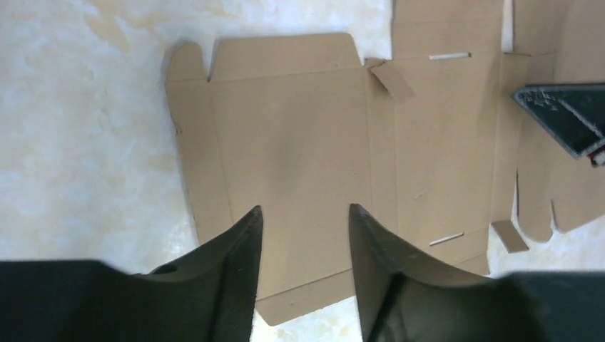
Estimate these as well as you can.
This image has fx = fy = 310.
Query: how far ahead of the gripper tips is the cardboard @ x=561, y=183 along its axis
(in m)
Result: 0.165
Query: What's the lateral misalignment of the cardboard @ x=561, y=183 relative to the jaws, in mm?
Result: 334 right
